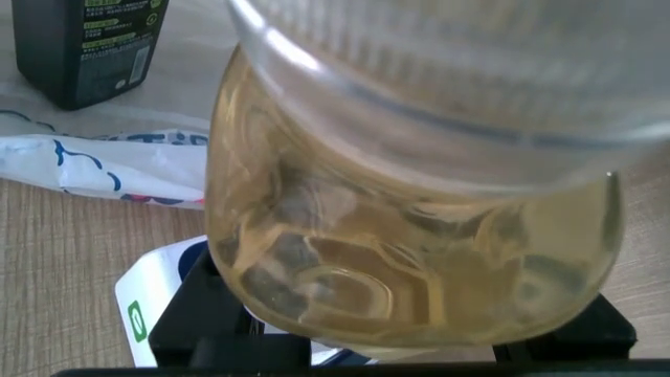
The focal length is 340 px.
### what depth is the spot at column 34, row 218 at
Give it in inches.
Around 7.0 inches.

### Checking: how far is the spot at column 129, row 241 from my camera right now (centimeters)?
Close to 19.9 centimeters.

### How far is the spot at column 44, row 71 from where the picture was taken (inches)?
I'd say 7.7 inches.

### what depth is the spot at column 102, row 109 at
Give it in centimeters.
Roughly 22.9 centimeters.

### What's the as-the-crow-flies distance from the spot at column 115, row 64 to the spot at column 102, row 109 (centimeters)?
Estimated: 3.6 centimeters.

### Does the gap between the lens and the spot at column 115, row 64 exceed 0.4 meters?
No.

